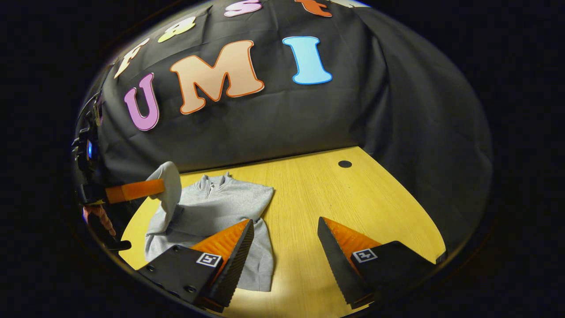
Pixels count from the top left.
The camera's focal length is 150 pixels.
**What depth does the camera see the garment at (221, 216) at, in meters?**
It's about 0.339 m away.

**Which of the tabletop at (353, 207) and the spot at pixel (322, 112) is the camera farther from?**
The spot at pixel (322, 112) is the more distant one.

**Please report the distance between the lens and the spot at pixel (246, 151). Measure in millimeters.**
Looks like 598 mm.

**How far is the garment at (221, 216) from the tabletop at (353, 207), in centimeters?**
It's about 36.3 cm.

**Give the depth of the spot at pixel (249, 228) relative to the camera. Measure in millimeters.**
The depth is 133 mm.

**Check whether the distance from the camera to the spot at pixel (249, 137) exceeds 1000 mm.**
Nope.

